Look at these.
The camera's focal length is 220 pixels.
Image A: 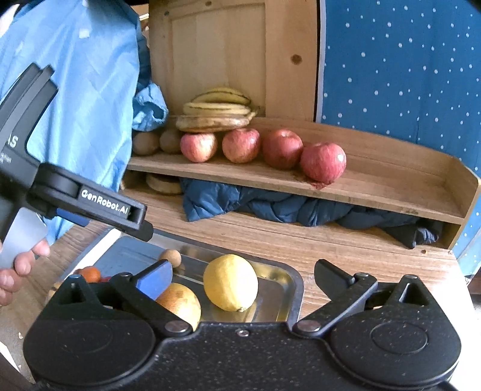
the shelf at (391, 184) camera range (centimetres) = 31.4
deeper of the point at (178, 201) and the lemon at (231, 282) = point at (178, 201)
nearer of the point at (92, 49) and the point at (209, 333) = point at (209, 333)
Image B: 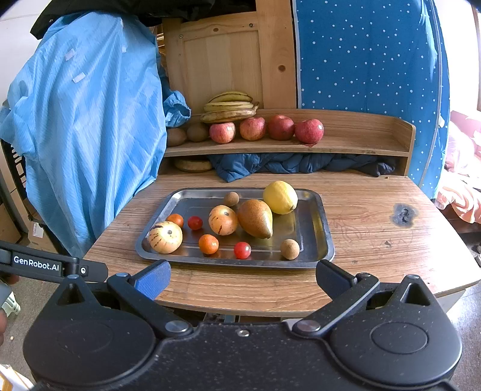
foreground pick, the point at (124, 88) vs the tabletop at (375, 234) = tabletop at (375, 234)
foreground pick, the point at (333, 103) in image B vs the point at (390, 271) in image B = point at (390, 271) in image B
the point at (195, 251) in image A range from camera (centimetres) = 29.0
